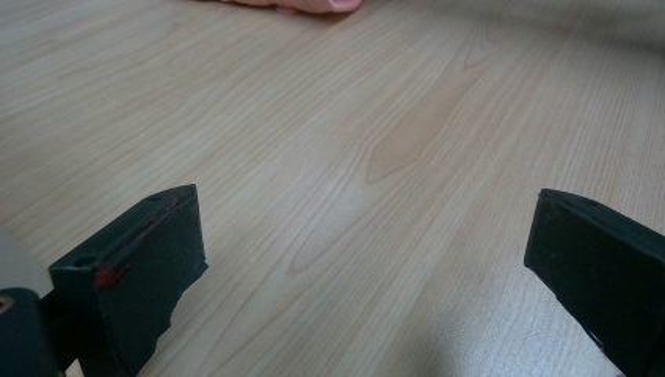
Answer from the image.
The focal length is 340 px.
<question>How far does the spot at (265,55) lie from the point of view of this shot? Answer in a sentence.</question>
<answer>In camera coordinates, the spot at (265,55) has a depth of 0.247 m.</answer>
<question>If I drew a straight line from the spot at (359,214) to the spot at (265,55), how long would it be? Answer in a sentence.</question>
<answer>The straight-line distance between the spot at (359,214) and the spot at (265,55) is 0.155 m.</answer>
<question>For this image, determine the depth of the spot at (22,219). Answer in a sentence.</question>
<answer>The spot at (22,219) lies at roughly 0.155 m from the camera.</answer>
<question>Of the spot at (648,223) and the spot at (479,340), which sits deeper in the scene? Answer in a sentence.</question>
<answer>Checking the spot at (648,223) against the spot at (479,340), the farther from the camera turns out to be the spot at (648,223).</answer>
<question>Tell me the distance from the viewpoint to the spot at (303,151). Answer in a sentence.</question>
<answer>In camera coordinates, the spot at (303,151) has a depth of 0.183 m.</answer>
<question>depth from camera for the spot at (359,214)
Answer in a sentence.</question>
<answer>From where the picture was taken, the spot at (359,214) is about 0.156 m away.</answer>
